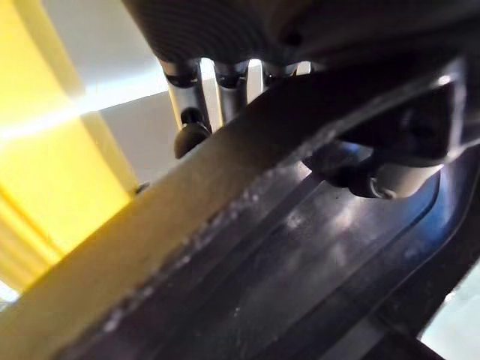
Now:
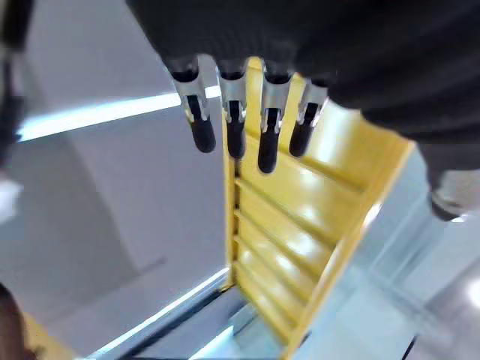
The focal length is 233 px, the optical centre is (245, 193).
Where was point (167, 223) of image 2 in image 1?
hidden
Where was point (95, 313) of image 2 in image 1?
hidden
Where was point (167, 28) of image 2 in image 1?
on the gripper
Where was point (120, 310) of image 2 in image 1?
hidden
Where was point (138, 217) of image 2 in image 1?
hidden
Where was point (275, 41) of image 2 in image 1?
on the gripper
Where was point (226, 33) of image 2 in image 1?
on the gripper
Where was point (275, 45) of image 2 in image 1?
on the gripper
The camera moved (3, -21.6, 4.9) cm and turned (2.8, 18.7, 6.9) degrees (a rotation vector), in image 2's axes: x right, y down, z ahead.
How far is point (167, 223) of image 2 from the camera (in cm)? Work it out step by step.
In image 1: hidden, so can't triangulate
Depth by eye ≈ 113.6 cm
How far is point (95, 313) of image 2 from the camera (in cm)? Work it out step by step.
In image 1: hidden, so can't triangulate
Depth by eye ≈ 108.4 cm
